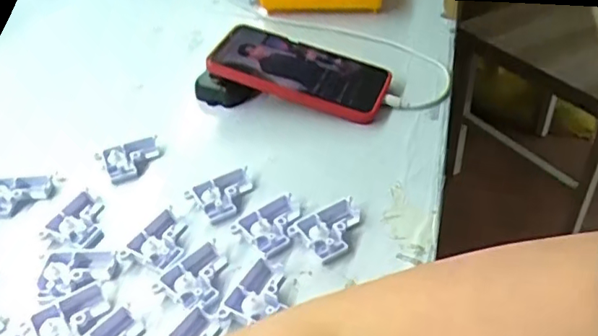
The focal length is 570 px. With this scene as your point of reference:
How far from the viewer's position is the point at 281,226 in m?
0.398

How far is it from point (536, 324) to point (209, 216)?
0.272m

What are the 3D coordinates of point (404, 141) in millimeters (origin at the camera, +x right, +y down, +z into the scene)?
(84, -21, 454)

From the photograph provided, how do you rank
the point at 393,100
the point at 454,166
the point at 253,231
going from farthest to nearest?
1. the point at 454,166
2. the point at 393,100
3. the point at 253,231

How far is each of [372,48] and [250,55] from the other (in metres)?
0.135

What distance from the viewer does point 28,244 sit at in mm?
409

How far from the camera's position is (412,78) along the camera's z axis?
542 millimetres

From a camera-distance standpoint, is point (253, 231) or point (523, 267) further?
point (253, 231)

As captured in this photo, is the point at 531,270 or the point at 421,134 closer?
the point at 531,270

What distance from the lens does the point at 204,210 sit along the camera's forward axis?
0.415 metres

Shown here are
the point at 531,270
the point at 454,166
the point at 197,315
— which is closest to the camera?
the point at 531,270

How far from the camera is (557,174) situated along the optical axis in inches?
47.96

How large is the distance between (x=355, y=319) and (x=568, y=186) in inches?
41.31

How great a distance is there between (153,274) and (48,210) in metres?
0.115

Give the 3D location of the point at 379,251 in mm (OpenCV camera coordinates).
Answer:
(55, 57, 388)

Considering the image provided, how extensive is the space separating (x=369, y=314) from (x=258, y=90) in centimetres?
33.3

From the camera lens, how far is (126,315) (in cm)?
34.9

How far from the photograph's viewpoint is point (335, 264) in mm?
377

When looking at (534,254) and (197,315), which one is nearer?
(534,254)

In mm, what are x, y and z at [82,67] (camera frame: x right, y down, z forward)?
(-261, -121, 684)

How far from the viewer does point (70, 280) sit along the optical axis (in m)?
0.370

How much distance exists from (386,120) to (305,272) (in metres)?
0.189

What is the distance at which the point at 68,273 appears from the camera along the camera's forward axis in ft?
1.231
